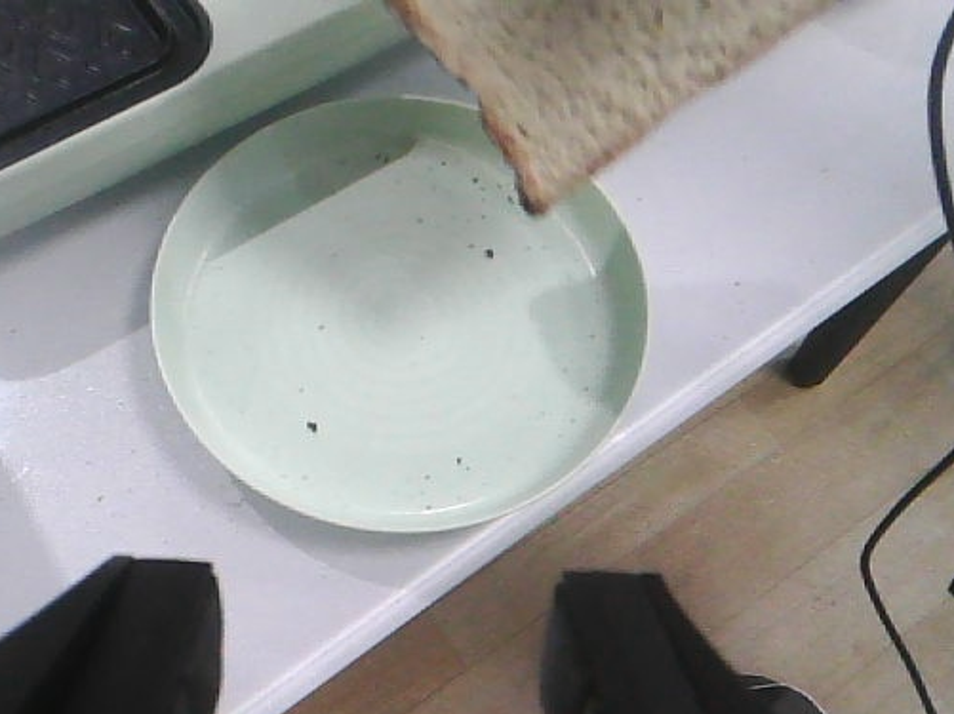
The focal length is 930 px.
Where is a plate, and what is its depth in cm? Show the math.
Location: (397, 351)
Edge pixels: (190, 189), (596, 446)
Size in the image = sqrt((596 - 190)^2 + (446 - 189)^2) = 481 px
True size ≈ 18.1 cm
Distance = focal length * true size / size in the image = 930 * 18.1 / 481 = 35.0 cm
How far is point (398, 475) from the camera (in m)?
0.336
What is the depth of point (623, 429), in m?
0.349
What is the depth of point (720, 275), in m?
0.379
